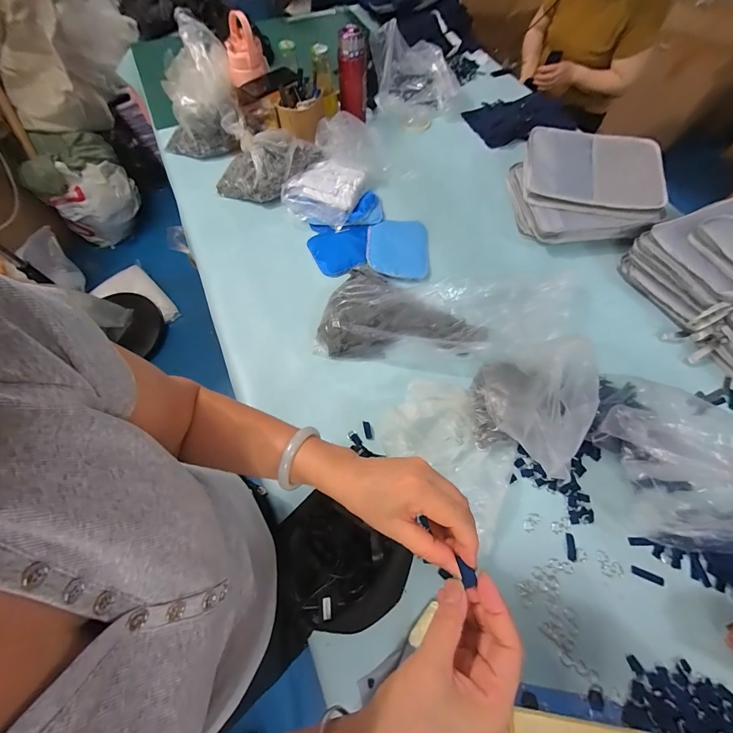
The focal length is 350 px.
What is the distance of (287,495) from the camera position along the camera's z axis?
59.0cm

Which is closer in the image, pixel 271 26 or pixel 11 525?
pixel 11 525

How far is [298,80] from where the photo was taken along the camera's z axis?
953mm

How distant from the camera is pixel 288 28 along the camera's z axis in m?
1.375

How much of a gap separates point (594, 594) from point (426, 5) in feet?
5.720

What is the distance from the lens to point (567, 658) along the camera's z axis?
0.502 metres

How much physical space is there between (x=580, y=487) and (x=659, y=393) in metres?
0.219

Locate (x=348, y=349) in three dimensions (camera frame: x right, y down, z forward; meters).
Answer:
(-0.036, -0.034, 0.707)

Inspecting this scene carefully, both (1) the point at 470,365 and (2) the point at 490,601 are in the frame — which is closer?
(2) the point at 490,601

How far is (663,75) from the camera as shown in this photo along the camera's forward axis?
1.602 metres

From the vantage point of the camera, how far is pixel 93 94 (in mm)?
1417

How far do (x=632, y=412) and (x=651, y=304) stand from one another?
0.335 m

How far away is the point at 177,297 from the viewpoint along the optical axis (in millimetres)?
1636

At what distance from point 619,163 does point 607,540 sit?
2.745 feet

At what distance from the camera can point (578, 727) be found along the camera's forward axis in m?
0.382

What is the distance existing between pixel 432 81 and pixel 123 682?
136.6cm

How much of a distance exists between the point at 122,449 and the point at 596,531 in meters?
0.678

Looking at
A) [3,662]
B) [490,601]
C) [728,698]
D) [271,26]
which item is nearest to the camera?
[3,662]

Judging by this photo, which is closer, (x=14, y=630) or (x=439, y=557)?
(x=14, y=630)

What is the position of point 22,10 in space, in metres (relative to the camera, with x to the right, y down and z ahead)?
(-1.063, -1.101, 1.079)

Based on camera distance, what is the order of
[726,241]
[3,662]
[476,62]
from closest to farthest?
[3,662]
[726,241]
[476,62]

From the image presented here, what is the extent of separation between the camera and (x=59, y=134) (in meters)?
1.380

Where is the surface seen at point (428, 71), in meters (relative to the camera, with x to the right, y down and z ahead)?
(0.183, -0.871, 1.030)
